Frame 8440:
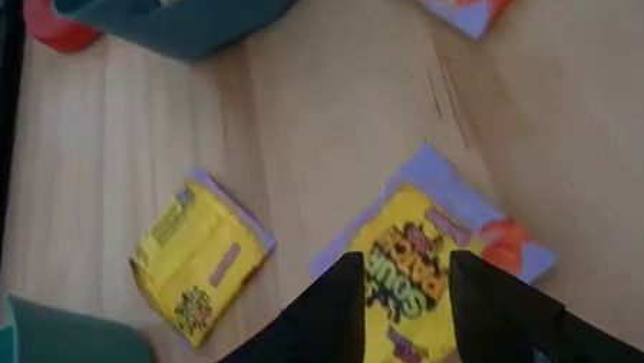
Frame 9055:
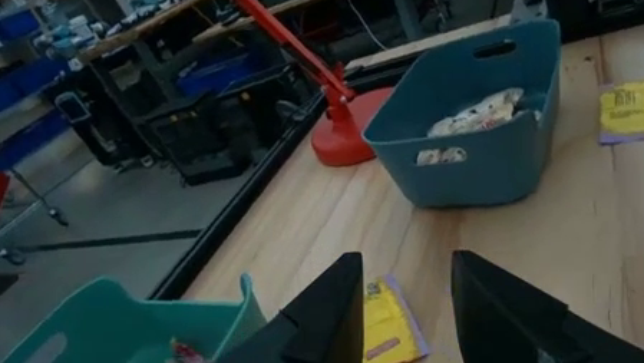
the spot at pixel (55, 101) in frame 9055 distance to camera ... 3.753 m
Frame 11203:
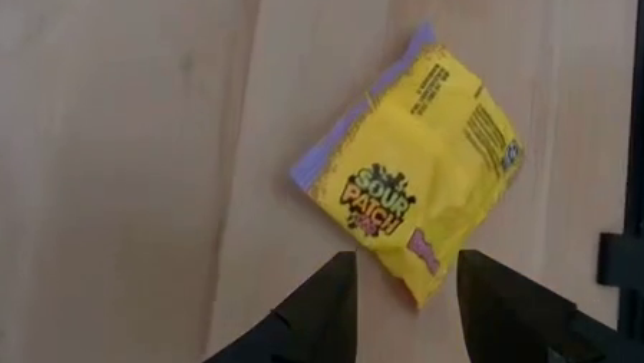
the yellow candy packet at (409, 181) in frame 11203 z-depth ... 0.152 m
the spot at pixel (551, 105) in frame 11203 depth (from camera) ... 0.202 m
